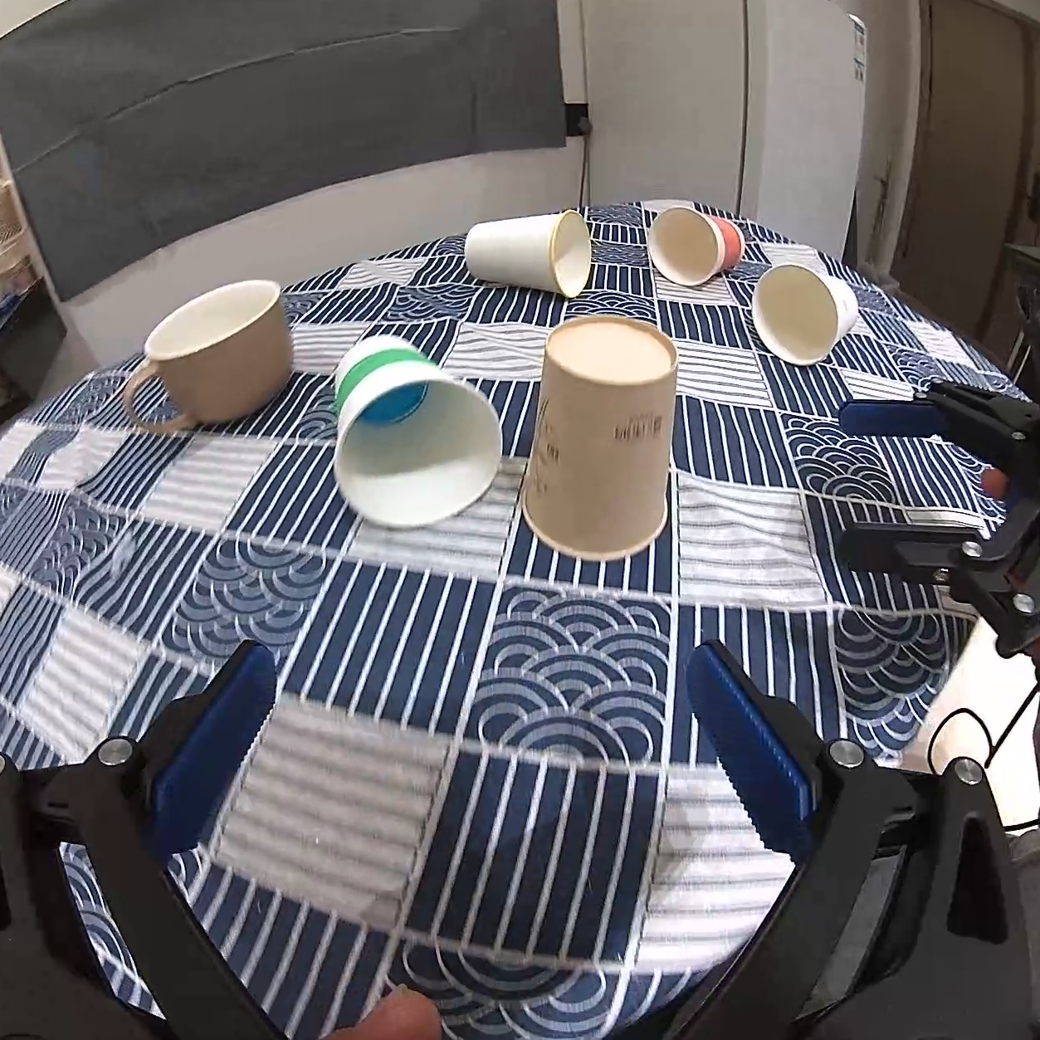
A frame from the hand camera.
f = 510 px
In standard image pixel coordinates, would the check x(the beige mug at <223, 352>) < x(the tan paper cup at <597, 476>) pass?
A: yes
B: no
A: yes
Compared with the beige mug, which side edge of the frame is the tan paper cup farther from, left or right?
A: left
B: right
A: left
Should someone behind the camera, looking the same way, grab the white fridge at <726, 109> with their left or right hand to avoid reaching across their body?
A: right
B: left
A: right
Would the white fridge at <726, 109> have to move leftward in the picture to reach its centre?
A: yes
B: no
A: yes
